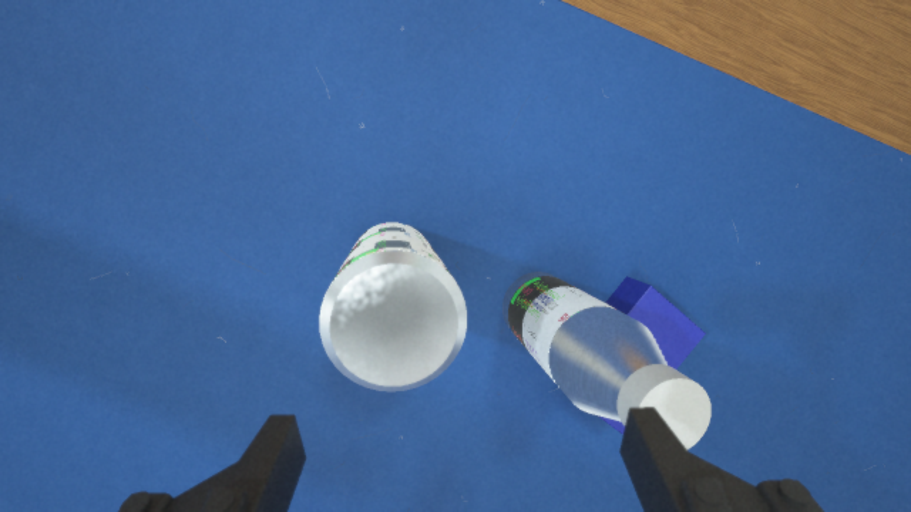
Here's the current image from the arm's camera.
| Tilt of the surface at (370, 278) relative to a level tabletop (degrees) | 1 |
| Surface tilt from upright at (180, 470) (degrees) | 90 |
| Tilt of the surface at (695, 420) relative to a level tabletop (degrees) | 0 |
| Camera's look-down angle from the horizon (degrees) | 78 |
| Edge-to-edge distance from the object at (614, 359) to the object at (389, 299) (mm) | 54 |
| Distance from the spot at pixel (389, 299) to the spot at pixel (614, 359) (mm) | 96 |
